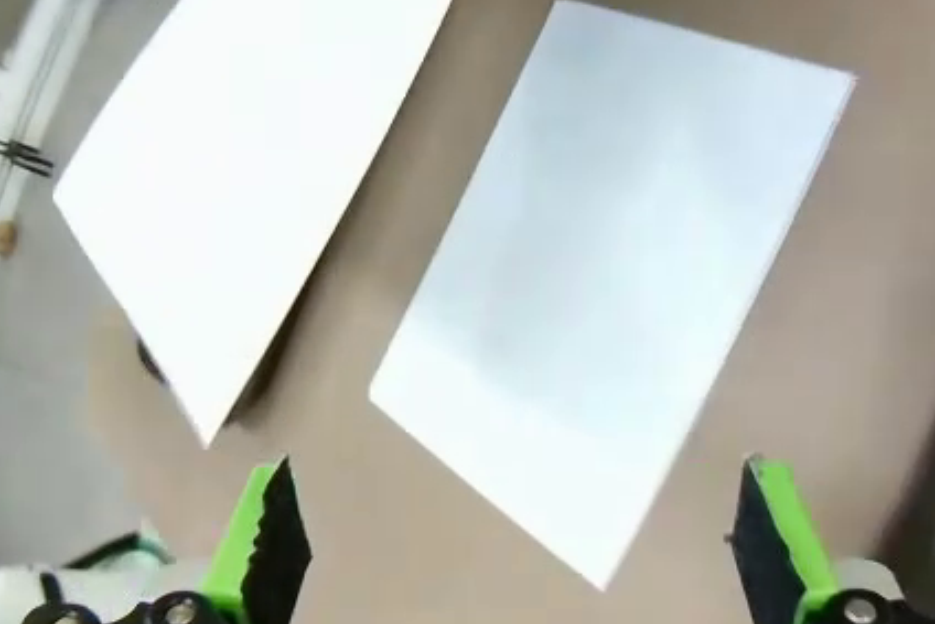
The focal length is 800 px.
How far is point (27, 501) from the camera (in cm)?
287.5
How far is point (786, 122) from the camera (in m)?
0.399
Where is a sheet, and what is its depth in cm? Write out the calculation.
Position in the image: (627, 210)
Endpoints: (487, 498), (710, 38)
Span in the image = √((710 - 487)² + (498 - 38)²) = 511 px
Actual span ≈ 29.6 cm
Distance = focal length · actual span / span in the image = 800 · 29.6 / 511 = 46.3 cm
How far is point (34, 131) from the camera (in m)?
3.672
